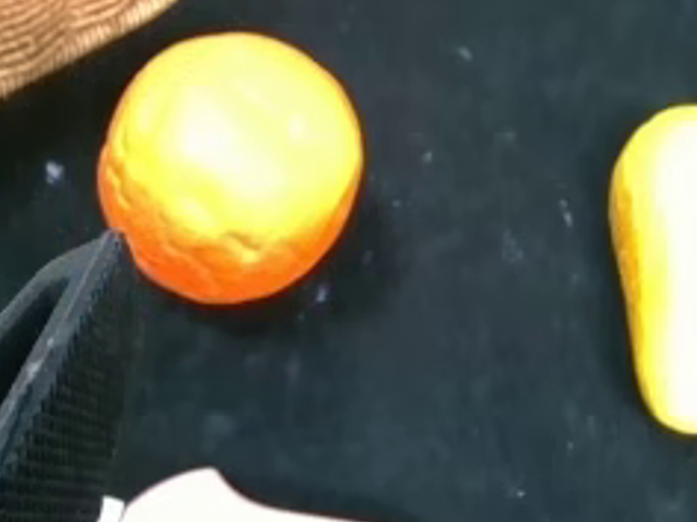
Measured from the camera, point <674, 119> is 33.3 centimetres away.
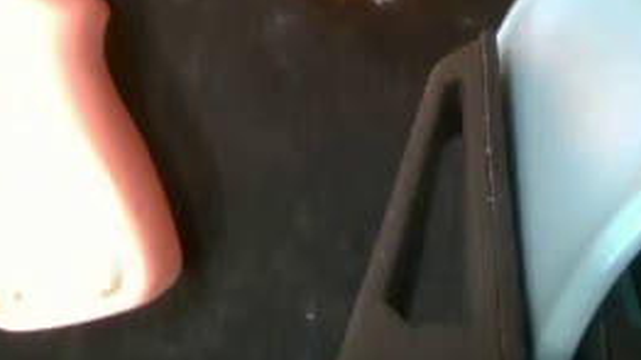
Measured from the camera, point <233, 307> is 23.9 centimetres away.
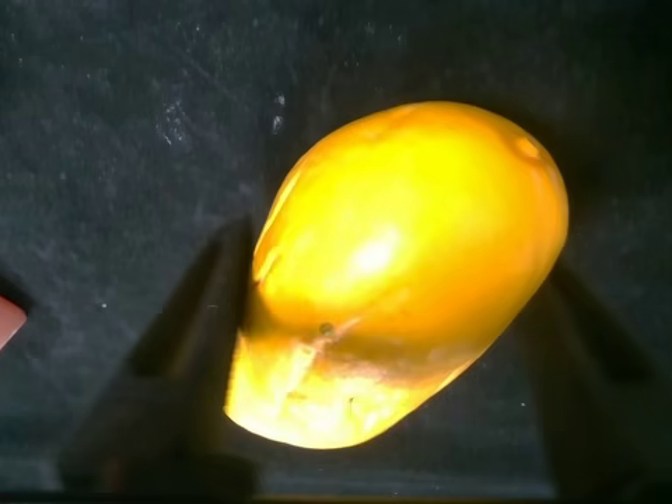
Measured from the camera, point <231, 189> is 13.1 centimetres away.
